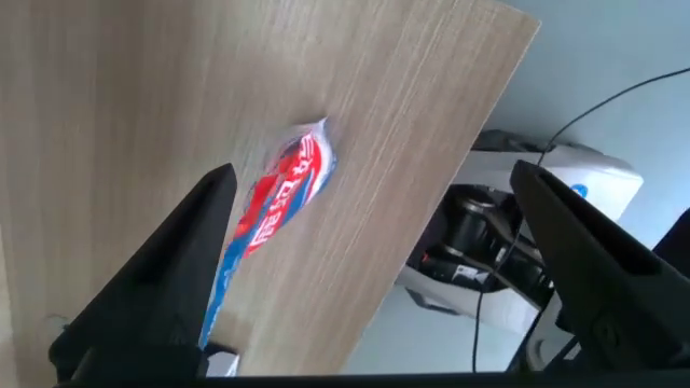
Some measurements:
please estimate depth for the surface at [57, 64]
Looks like 0.357m.
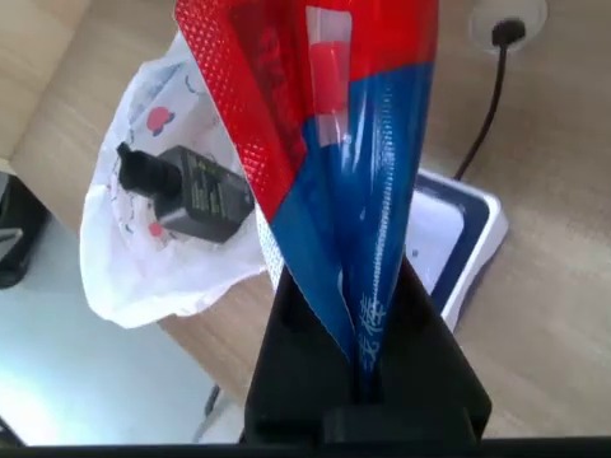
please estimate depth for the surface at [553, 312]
Looks like 0.281m.
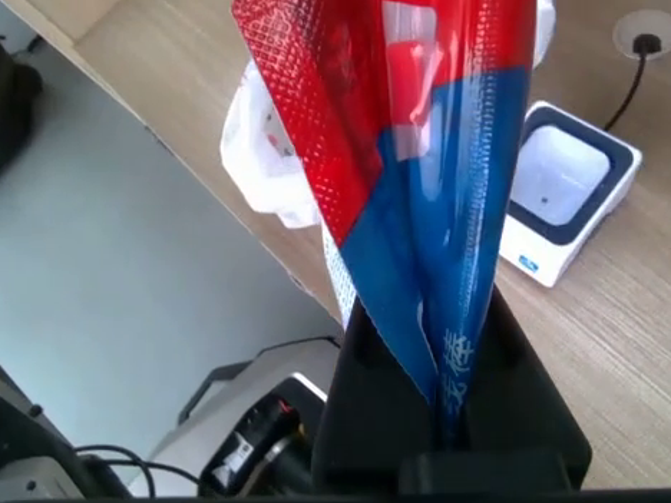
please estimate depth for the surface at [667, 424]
Looks like 0.326m.
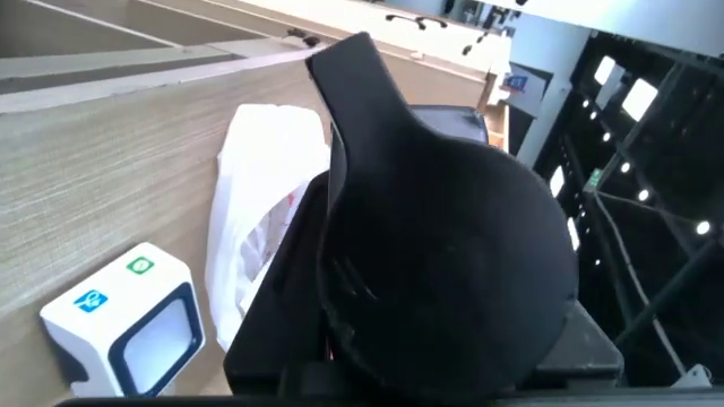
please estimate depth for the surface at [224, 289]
Looks like 0.408m.
